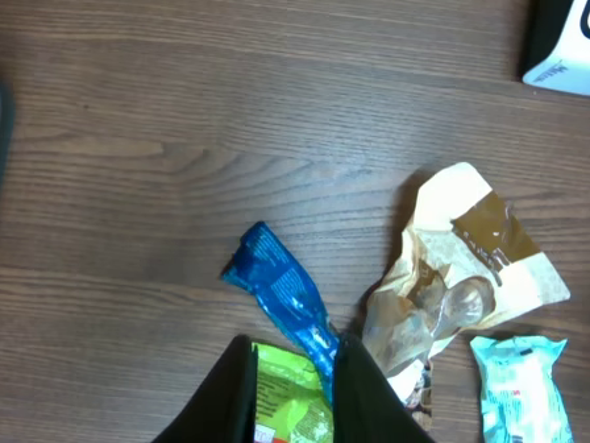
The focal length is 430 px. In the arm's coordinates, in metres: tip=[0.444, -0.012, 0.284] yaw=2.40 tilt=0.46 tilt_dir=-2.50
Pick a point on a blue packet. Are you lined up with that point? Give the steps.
Blue packet: at (265, 270)
Spot straight below the gripper: (258, 244)
Offset right in the image ~ 0.005 m
Offset up in the image ~ -0.022 m
Image right, in the arm's axes = (cos(yaw), sin(yaw)) = (cos(2.40), sin(2.40)) = (-0.737, 0.675)
Image up, in the arm's axes = (-sin(yaw), cos(yaw)) = (-0.675, -0.737)
Move = offset right * image right + offset up * image up = 0.005 * (-0.737, 0.675) + (-0.022) * (-0.675, -0.737) = (0.011, 0.020) m
Goal = tip + move = (0.444, -0.012) + (0.011, 0.020) = (0.455, 0.008) m
Distance to move = sqrt(0.011**2 + 0.020**2) = 0.023 m
Lined up (within 0.02 m)? 0.023 >= 0.02, so no
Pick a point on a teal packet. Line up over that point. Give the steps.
Teal packet: at (522, 409)
Spot straight below the gripper: (258, 244)
Offset right in the image ~ 0.236 m
Offset up in the image ~ -0.148 m
Image right, in the arm's axes = (cos(yaw), sin(yaw)) = (cos(2.40), sin(2.40)) = (-0.737, 0.675)
Image up, in the arm's axes = (-sin(yaw), cos(yaw)) = (-0.675, -0.737)
Move = offset right * image right + offset up * image up = 0.236 * (-0.737, 0.675) + (-0.148) * (-0.675, -0.737) = (-0.074, 0.268) m
Goal = tip + move = (0.444, -0.012) + (-0.074, 0.268) = (0.370, 0.256) m
Distance to move = sqrt((-0.074)**2 + 0.268**2) = 0.278 m
Already lined up (within 0.02 m)? 0.278 >= 0.02, so no
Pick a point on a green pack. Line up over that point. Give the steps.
Green pack: at (294, 418)
Spot straight below the gripper: (258, 244)
Offset right in the image ~ 0.030 m
Offset up in the image ~ -0.142 m
Image right, in the arm's axes = (cos(yaw), sin(yaw)) = (cos(2.40), sin(2.40)) = (-0.737, 0.675)
Image up, in the arm's axes = (-sin(yaw), cos(yaw)) = (-0.675, -0.737)
Move = offset right * image right + offset up * image up = 0.030 * (-0.737, 0.675) + (-0.142) * (-0.675, -0.737) = (0.074, 0.125) m
Goal = tip + move = (0.444, -0.012) + (0.074, 0.125) = (0.518, 0.113) m
Distance to move = sqrt(0.074**2 + 0.125**2) = 0.145 m
Already lined up (within 0.02 m)? 0.145 >= 0.02, so no
